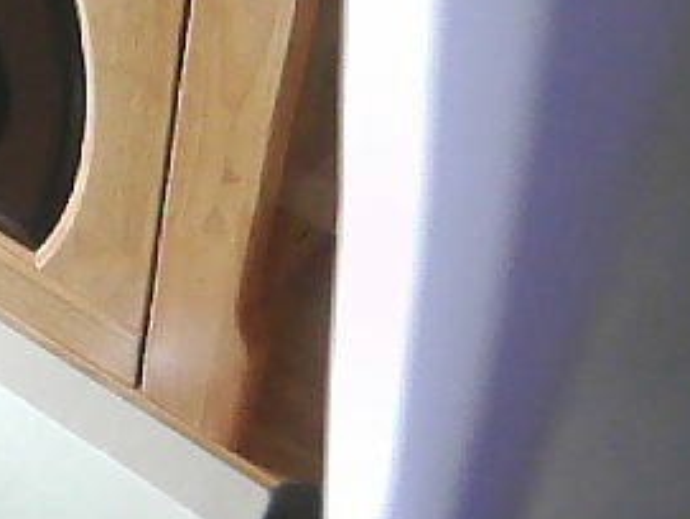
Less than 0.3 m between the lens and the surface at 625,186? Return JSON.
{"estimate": false}
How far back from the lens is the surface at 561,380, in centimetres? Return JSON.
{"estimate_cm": 45.8}
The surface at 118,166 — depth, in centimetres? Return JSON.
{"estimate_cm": 71.7}
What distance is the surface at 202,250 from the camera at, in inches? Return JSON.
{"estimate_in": 29.0}
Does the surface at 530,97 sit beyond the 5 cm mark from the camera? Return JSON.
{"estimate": true}
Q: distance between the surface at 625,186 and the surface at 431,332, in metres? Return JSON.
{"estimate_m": 0.382}
